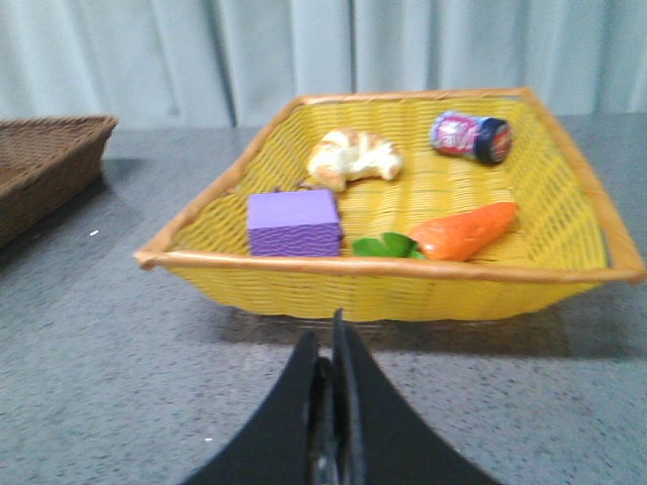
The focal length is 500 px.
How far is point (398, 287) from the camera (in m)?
0.29
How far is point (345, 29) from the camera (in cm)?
69.6
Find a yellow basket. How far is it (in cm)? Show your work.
Location: (551, 258)
Edge pixels: (178, 214), (610, 200)
Apparent size = √((610 − 178)² + (214 − 200)²) = 432 px
Actual size ≈ 29.4 cm
Depth = focal length × actual size / apparent size = 500 × 29.4 / 432 = 34.0 cm
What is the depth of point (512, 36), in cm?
67.6
